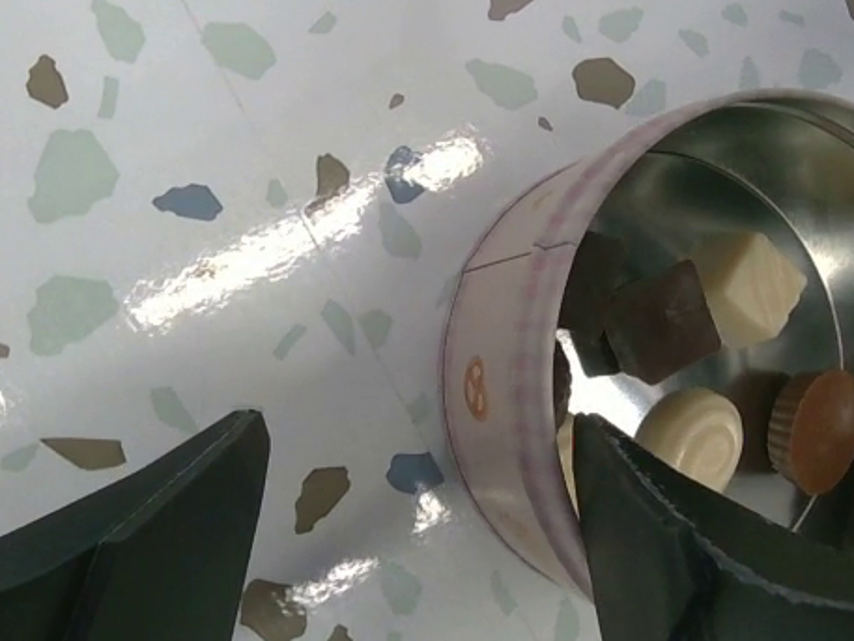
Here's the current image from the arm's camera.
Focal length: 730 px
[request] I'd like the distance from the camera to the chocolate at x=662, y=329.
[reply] About 18.1cm.
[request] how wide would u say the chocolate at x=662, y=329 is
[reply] My estimate is 2.6cm.
